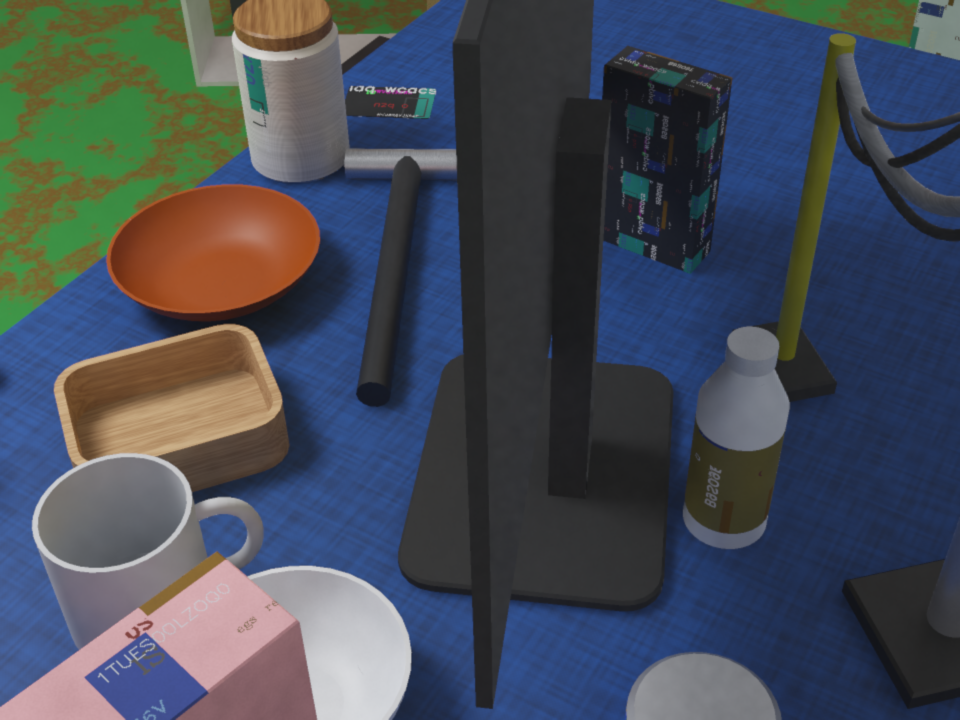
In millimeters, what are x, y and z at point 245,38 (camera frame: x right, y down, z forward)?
(-193, -265, 1072)

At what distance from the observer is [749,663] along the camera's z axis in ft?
2.553

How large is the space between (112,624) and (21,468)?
204 mm

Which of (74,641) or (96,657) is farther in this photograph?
(74,641)

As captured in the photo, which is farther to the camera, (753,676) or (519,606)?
(519,606)

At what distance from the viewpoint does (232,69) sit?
2.946 metres

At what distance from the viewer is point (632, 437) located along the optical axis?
0.905 metres

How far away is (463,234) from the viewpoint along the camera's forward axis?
41.8cm

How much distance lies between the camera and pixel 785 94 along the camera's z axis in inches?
49.46

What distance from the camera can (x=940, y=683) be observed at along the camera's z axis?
748 mm

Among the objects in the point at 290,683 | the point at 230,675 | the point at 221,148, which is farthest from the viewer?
the point at 221,148

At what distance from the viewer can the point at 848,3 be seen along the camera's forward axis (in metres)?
3.150

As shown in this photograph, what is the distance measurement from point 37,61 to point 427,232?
222.3cm

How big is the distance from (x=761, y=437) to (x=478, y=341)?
37.1cm

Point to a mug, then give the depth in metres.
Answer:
[124, 529], 0.825 metres

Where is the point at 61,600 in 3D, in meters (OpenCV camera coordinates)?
(-0.244, 0.140, 0.758)

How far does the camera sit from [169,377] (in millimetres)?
957

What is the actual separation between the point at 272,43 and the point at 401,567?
47.2 centimetres

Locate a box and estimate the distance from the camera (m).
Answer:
[663, 156], 1.000 m
